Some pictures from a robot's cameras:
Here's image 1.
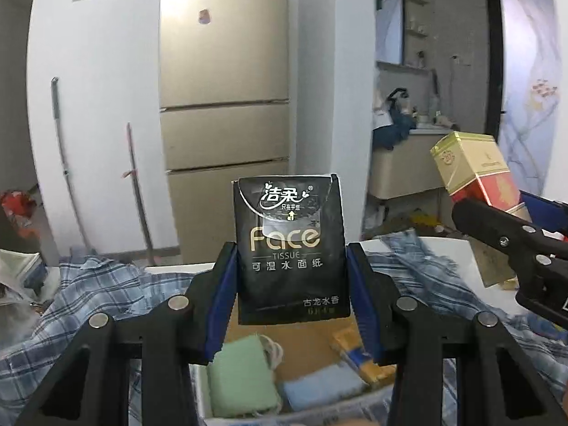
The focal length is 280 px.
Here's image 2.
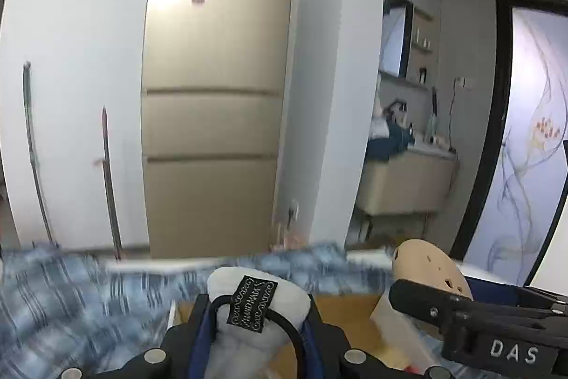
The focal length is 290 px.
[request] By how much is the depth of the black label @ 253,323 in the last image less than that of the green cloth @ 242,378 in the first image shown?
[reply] 132 millimetres
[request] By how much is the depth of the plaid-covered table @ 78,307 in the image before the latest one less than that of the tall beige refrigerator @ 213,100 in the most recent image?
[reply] 659 millimetres
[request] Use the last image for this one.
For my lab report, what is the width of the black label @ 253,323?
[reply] 15 millimetres
